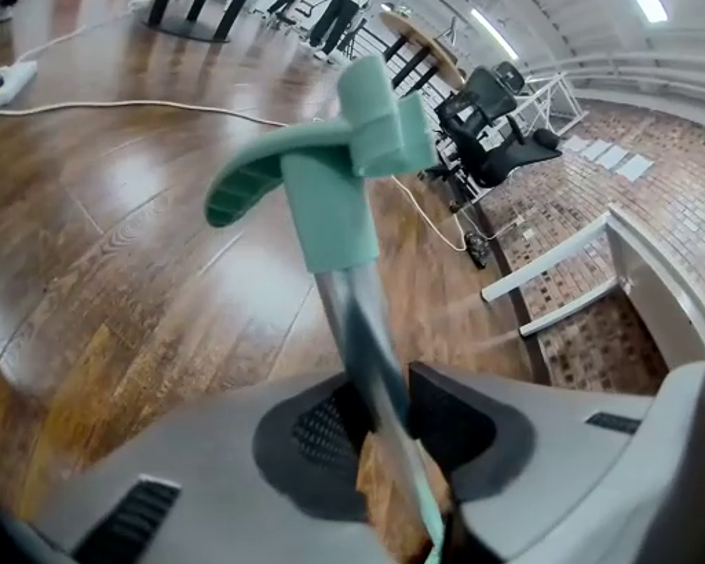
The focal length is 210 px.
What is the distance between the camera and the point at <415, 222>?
About 0.846 m
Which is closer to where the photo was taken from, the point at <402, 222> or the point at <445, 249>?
The point at <402, 222>
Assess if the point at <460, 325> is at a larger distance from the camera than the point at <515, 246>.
No
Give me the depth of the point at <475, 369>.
About 0.587 m
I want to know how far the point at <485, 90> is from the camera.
About 1.121 m
